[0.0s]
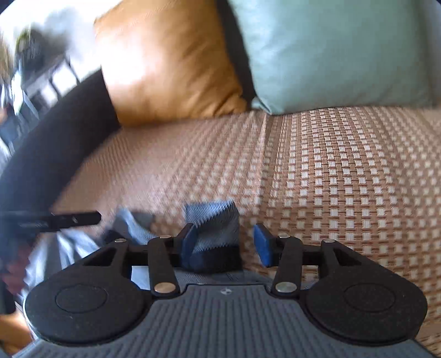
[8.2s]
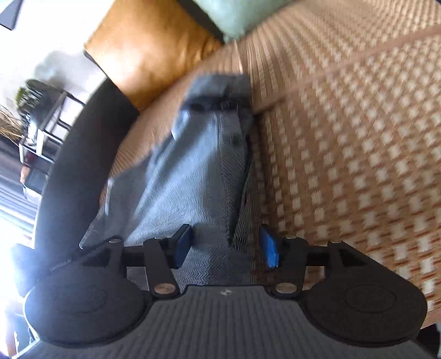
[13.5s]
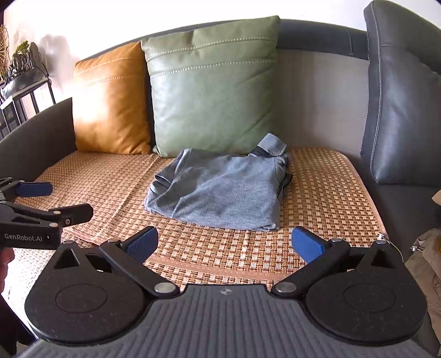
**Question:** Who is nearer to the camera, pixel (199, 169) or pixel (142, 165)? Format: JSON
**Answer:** {"answer": "pixel (199, 169)"}

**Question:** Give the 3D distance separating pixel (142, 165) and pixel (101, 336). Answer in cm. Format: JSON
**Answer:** {"answer_cm": 57.5}

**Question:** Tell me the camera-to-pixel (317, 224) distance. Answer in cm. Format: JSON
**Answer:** {"answer_cm": 32.7}

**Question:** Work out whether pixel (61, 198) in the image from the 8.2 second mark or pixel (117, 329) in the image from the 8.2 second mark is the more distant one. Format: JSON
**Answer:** {"answer": "pixel (61, 198) in the image from the 8.2 second mark"}

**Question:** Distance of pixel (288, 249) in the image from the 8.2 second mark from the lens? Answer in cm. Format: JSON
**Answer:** {"answer_cm": 8.5}

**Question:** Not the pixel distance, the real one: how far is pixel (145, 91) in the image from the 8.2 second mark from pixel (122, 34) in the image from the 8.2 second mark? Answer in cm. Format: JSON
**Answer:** {"answer_cm": 22.2}

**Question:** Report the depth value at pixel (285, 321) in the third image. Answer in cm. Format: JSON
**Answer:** {"answer_cm": 4.4}

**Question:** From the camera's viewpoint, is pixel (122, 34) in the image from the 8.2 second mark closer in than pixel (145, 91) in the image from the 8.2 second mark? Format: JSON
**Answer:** {"answer": true}

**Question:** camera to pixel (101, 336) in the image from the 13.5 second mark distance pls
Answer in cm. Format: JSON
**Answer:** {"answer_cm": 3.3}

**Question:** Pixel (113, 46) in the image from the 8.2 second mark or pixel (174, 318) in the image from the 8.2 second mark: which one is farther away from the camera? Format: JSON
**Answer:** {"answer": "pixel (113, 46) in the image from the 8.2 second mark"}

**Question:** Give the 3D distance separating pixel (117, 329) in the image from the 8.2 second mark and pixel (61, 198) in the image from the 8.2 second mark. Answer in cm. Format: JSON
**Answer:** {"answer_cm": 68.7}

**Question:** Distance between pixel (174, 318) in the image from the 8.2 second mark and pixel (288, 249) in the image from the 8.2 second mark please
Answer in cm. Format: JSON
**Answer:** {"answer_cm": 5.8}

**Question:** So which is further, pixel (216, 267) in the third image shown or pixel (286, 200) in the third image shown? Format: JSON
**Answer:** {"answer": "pixel (286, 200) in the third image shown"}

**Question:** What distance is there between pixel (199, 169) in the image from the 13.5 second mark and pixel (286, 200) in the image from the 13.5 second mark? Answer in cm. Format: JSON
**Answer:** {"answer_cm": 19.2}

